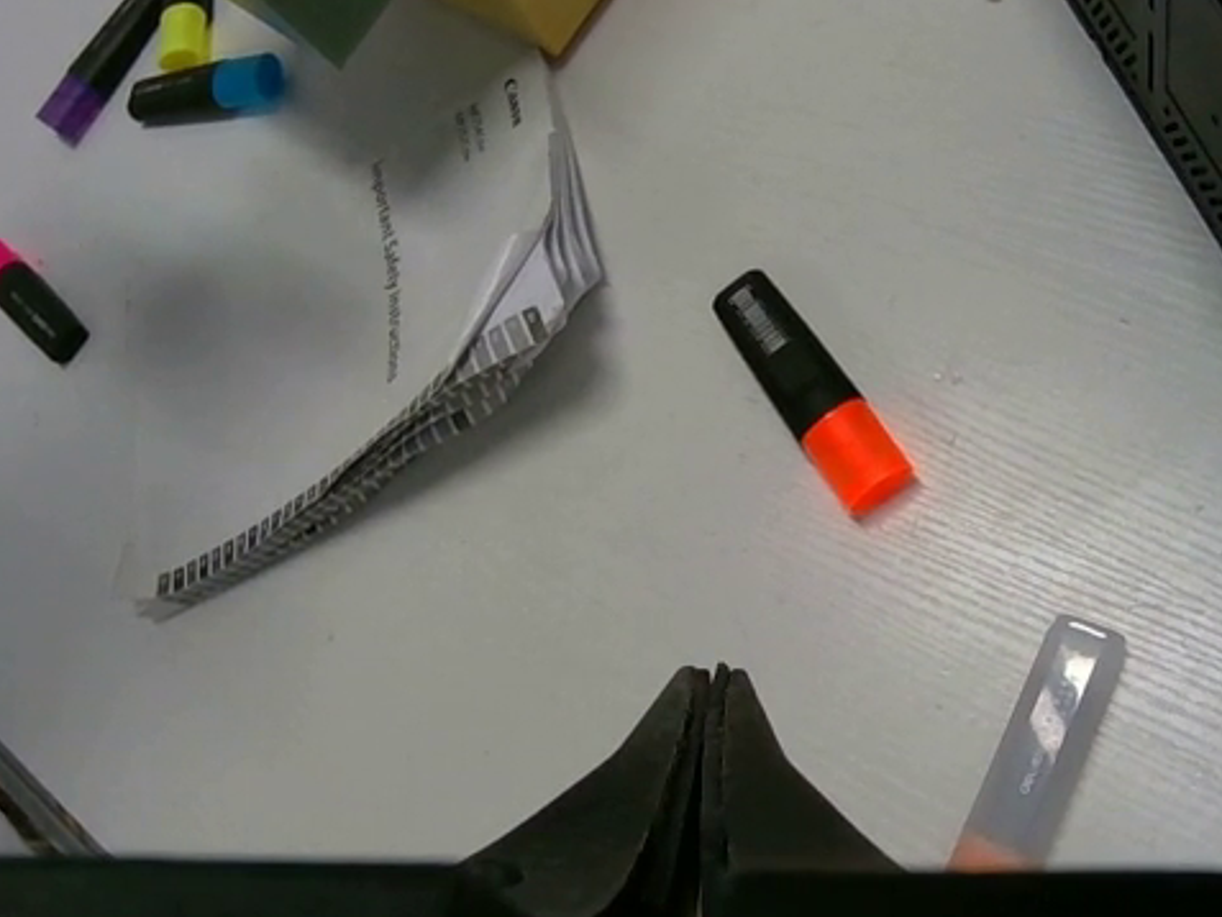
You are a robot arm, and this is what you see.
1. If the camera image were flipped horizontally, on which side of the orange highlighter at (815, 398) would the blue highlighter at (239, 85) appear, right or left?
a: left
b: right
b
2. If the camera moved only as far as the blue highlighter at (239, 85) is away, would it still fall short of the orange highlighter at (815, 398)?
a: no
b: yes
a
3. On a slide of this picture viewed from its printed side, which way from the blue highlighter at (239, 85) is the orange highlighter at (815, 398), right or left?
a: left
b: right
b
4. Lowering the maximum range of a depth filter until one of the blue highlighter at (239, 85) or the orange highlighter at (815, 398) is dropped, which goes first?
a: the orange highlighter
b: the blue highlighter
b
